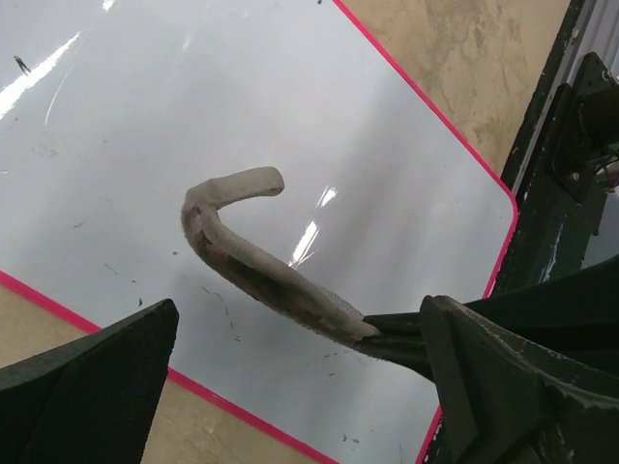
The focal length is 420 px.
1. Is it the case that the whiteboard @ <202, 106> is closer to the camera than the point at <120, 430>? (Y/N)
N
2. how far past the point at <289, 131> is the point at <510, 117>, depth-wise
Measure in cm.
~12.9 centimeters
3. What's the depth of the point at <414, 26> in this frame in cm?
~37.3 centimeters
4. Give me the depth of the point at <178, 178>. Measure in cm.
~26.0 centimeters
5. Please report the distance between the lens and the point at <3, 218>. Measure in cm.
~21.8 centimeters
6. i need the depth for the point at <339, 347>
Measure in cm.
~30.0 centimeters
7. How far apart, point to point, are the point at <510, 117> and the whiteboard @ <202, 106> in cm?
~32.5 centimeters
